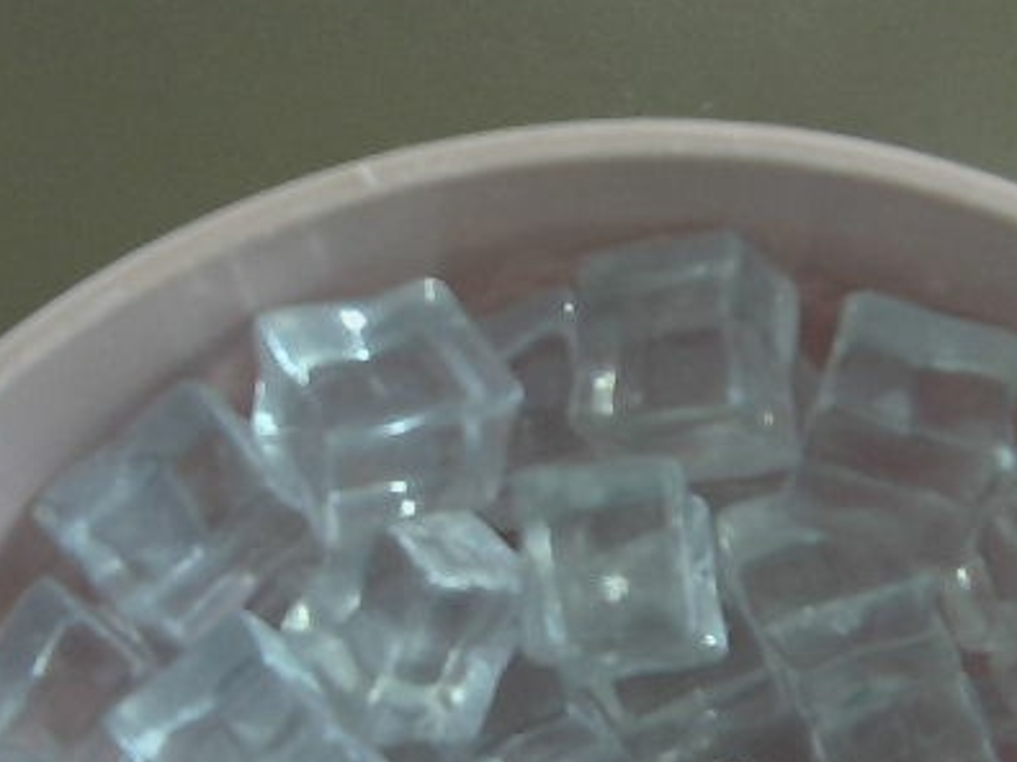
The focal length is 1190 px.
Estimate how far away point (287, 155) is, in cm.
21.1
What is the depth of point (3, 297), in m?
0.209
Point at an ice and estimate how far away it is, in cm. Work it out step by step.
Location: (413, 364)
Edge pixels: (258, 435), (515, 382)
Apparent span = √((515 - 258)² + (435 - 382)²) = 262 px
Actual span ≈ 3.0 cm
Distance = focal length × actual span / apparent span = 1190 × 3.0 / 262 = 13.6 cm
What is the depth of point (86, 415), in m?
0.125
